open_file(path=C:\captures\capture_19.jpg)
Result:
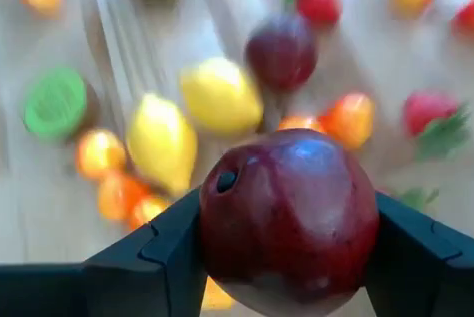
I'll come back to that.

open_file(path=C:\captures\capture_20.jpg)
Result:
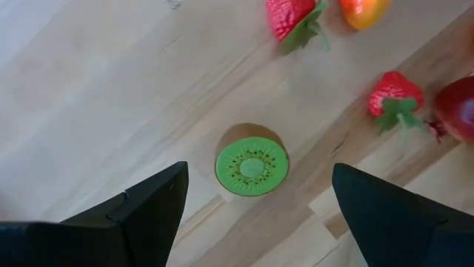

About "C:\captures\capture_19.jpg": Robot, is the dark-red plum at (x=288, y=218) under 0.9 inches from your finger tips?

no

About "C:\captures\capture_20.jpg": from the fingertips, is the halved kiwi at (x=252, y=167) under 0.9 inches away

no

